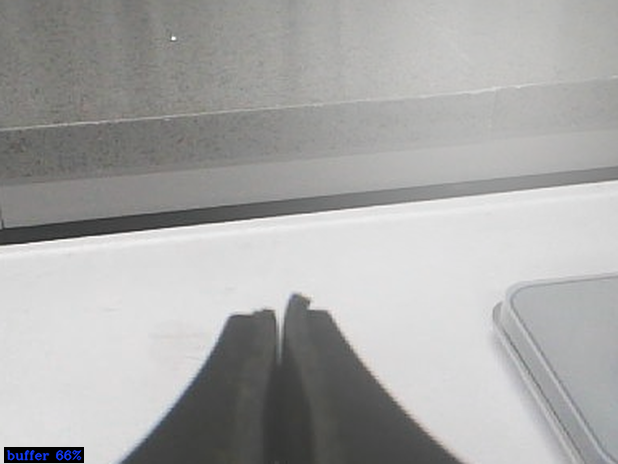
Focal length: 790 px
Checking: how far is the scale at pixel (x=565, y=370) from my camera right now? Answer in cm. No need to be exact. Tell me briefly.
It's roughly 44 centimeters from the lens.
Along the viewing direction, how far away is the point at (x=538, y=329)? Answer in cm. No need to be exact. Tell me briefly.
46 centimeters or so.
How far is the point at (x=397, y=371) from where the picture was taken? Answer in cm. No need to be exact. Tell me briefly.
Close to 49 centimeters.
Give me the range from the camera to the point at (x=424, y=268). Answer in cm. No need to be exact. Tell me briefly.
I'd estimate 57 centimeters.
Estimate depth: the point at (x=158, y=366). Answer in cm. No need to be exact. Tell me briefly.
48 centimeters from the camera.
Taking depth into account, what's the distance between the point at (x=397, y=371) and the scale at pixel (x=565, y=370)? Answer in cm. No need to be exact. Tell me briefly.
Looks like 10 centimeters.
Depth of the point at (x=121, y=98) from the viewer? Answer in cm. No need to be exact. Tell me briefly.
About 58 centimeters from the camera.
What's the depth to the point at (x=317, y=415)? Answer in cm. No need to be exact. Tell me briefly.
The depth is 9 centimeters.
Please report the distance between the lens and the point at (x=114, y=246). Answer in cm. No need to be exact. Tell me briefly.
Estimated at 59 centimeters.
